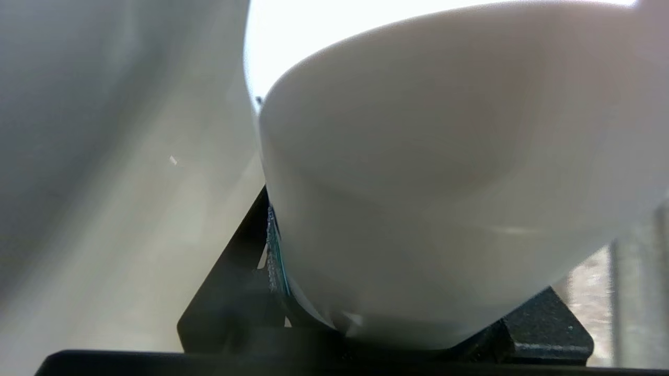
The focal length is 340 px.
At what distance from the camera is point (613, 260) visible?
0.368 meters

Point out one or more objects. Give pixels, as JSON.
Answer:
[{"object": "white bottle", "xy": [428, 182]}]
